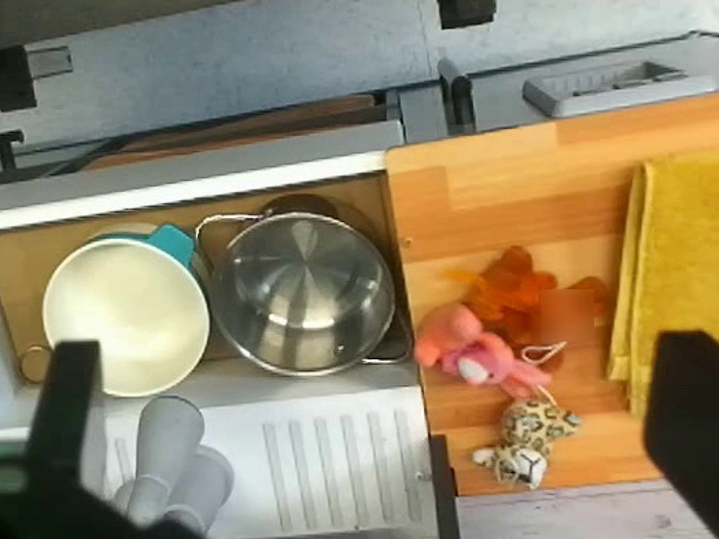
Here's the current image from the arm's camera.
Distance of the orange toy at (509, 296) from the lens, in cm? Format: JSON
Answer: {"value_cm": 65.2}
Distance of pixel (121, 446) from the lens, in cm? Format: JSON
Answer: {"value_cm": 72.1}
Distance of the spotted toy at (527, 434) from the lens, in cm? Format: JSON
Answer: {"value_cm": 66.4}
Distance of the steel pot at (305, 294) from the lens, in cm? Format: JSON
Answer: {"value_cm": 74.4}
